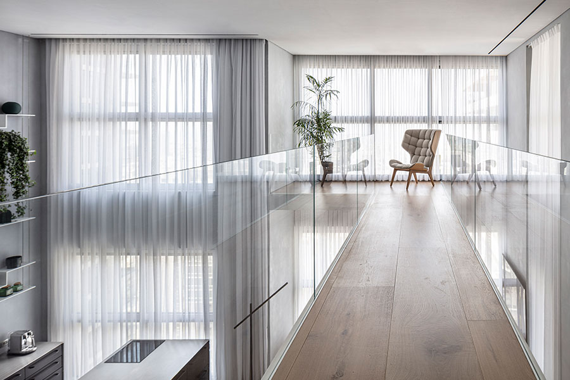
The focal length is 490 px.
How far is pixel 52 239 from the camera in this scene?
762 mm

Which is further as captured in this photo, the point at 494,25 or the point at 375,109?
the point at 375,109

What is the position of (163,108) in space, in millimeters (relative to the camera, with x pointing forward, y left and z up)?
(7340, 1810, 1208)

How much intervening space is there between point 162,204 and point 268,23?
17.6ft

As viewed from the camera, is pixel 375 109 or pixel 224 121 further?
pixel 375 109

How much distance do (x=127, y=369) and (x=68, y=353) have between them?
16 centimetres

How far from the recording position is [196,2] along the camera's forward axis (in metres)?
5.06

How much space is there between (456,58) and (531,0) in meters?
3.76

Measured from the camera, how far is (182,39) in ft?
23.7

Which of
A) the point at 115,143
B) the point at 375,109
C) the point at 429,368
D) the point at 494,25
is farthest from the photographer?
the point at 375,109

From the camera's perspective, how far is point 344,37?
23.1ft

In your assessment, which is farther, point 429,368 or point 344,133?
point 344,133

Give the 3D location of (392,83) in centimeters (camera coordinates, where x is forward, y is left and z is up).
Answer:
(889, -193, 192)

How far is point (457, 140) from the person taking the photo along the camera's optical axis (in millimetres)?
5164

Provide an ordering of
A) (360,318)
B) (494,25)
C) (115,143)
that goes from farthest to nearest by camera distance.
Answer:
1. (115,143)
2. (494,25)
3. (360,318)

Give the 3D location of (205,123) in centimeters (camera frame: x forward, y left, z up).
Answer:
(727, 117, 97)

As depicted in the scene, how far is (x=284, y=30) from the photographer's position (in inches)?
254

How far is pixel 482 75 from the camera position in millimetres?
8750

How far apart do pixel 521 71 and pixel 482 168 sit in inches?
207

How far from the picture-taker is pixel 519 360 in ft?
6.49

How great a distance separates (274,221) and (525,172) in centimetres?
111

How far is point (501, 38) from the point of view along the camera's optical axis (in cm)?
708

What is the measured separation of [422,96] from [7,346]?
889cm
